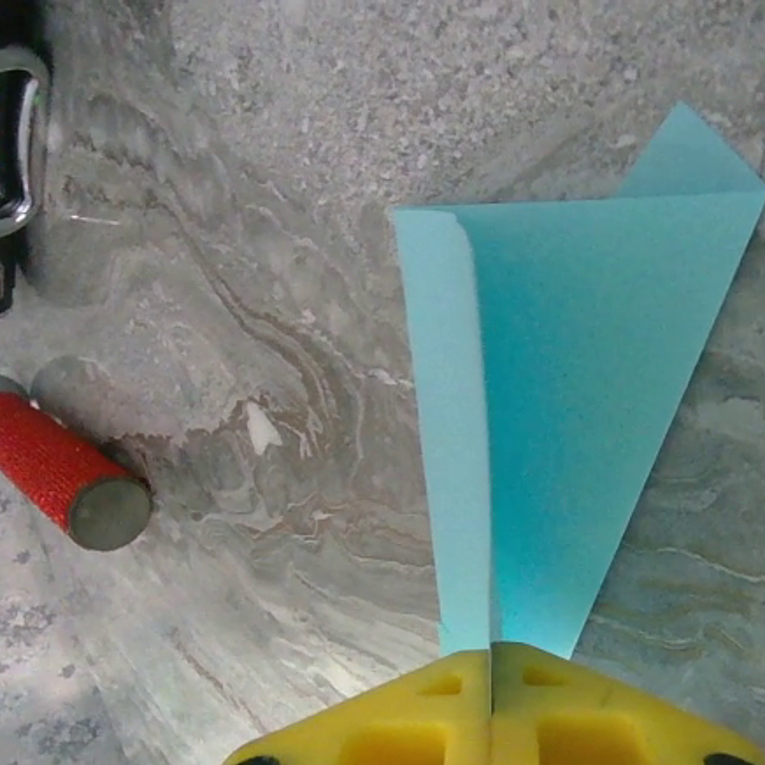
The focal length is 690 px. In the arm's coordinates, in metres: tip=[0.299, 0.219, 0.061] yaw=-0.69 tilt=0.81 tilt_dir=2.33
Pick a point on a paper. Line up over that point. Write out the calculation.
Paper: at (562, 316)
Going straight down, the gripper lands at: (676, 554)
Offset right in the picture ~ -0.022 m
Offset up in the picture ~ 0.042 m
Picture right, in the arm's axes = (cos(yaw), sin(yaw)) = (cos(-0.69), sin(-0.69)) = (0.771, -0.637)
Picture up, in the arm's axes = (-sin(yaw), cos(yaw)) = (0.637, 0.771)
Move = offset right * picture right + offset up * picture up = -0.022 * (0.771, -0.637) + 0.042 * (0.637, 0.771) = (0.010, 0.046) m
Target = tip + move = (0.299, 0.219) + (0.010, 0.046) = (0.309, 0.265) m
Distance to move = sqrt(0.010**2 + 0.046**2) = 0.047 m
Lined up before moving (within 0.02 m)? 0.047 >= 0.02, so no
